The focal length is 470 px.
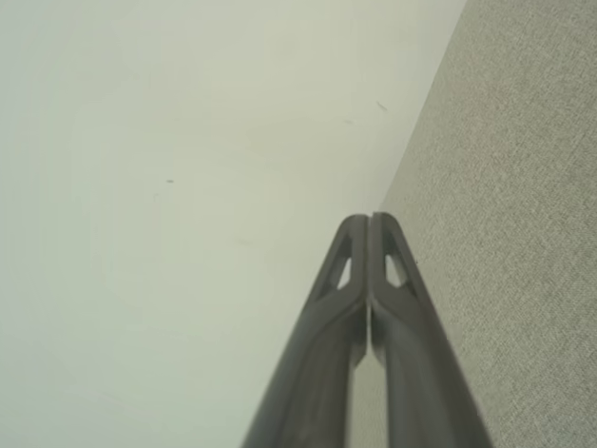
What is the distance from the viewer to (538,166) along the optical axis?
0.224 metres

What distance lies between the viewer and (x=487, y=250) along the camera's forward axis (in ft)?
0.837

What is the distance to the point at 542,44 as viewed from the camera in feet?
0.823

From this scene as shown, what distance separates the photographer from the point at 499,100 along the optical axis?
28.7 cm

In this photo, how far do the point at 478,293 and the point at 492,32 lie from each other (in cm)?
20.2

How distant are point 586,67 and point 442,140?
16.9 centimetres

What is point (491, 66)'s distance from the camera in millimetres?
314

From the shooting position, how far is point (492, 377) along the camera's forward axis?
0.224m

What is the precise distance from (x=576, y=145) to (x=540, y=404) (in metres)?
0.120

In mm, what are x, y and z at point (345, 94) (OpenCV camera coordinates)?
(54, -149, 530)

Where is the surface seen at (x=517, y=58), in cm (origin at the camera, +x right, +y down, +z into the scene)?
(14.0, -10.8, 27.8)

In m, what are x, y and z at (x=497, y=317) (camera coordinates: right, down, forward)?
(0.104, 0.049, 0.230)

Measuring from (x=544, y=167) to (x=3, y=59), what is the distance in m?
0.507

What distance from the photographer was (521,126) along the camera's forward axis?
0.251 meters

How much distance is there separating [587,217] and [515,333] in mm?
68

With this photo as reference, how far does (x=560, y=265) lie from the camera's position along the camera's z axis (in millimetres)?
192

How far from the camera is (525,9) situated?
28.3 centimetres

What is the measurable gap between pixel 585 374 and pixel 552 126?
0.125 m
